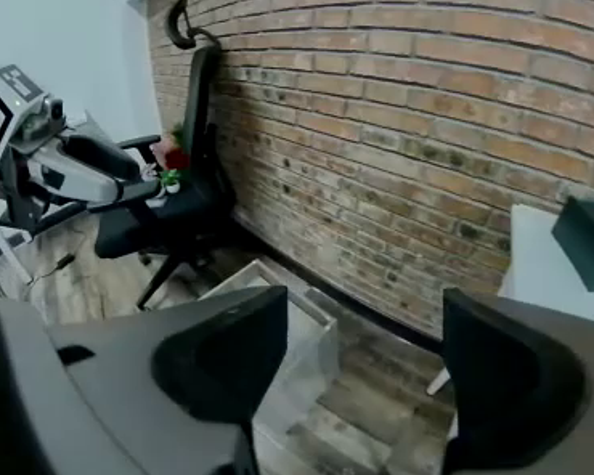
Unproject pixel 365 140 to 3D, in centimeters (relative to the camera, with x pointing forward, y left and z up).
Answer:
(58.9, -17.4, 25.4)

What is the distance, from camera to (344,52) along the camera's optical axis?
1.594 feet

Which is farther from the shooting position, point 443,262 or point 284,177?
point 284,177

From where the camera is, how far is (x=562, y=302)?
208 mm

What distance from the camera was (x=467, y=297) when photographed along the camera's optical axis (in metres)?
0.073

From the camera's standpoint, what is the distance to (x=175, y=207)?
38.91 inches

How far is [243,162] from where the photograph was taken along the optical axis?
109.5 cm

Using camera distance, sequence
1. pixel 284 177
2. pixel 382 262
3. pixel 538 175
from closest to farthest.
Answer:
1. pixel 538 175
2. pixel 382 262
3. pixel 284 177

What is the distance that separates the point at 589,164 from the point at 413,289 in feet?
2.094

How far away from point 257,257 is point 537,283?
1266 mm

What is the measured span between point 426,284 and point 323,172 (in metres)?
0.498

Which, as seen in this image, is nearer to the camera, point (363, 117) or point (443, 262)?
point (363, 117)

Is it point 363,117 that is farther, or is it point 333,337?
point 333,337

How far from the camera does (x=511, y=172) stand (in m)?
0.369

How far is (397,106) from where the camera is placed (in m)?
0.474

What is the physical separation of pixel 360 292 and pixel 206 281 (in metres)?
0.769

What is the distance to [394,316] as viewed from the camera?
3.111 ft

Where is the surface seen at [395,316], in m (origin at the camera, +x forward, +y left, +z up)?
(0.941, -0.377, -0.335)

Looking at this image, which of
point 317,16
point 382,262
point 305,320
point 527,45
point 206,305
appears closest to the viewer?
point 206,305

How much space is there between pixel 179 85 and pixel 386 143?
1334mm

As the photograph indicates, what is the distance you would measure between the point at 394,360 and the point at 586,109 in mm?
1015

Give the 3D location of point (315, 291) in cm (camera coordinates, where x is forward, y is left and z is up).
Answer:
(121.1, -8.3, -26.0)

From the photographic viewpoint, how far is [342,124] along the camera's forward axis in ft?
2.007
